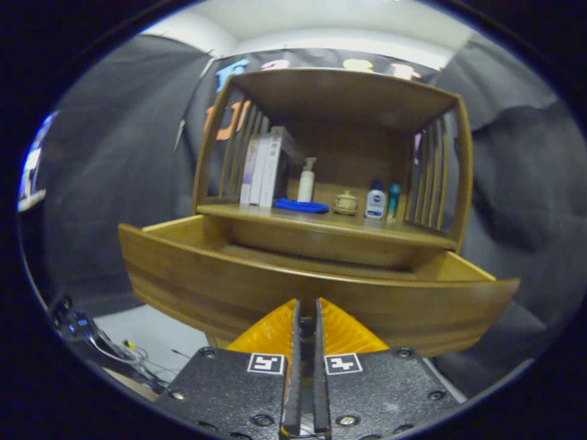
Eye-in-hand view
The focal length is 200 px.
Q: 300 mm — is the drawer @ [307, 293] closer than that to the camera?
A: yes
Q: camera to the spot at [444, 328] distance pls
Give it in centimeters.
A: approximately 12.2 cm
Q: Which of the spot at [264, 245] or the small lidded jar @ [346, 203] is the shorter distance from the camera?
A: the spot at [264, 245]
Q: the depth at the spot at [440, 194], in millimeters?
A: approximately 363 mm
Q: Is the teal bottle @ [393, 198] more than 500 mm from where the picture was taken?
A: yes
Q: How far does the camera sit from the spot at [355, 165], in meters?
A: approximately 0.631 m
